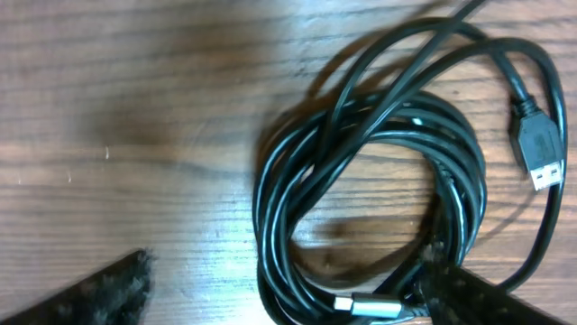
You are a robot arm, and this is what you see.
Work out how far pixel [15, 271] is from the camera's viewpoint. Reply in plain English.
In camera coordinates, pixel [15, 271] has a depth of 13.4 cm.
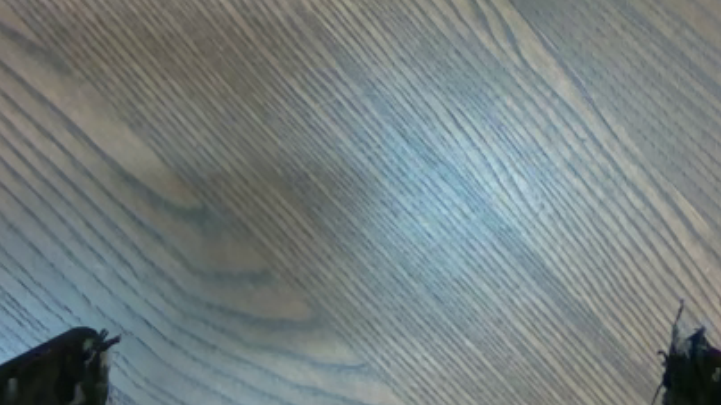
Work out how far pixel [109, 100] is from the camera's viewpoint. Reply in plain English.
In camera coordinates, pixel [109, 100] has a depth of 24.6 cm.
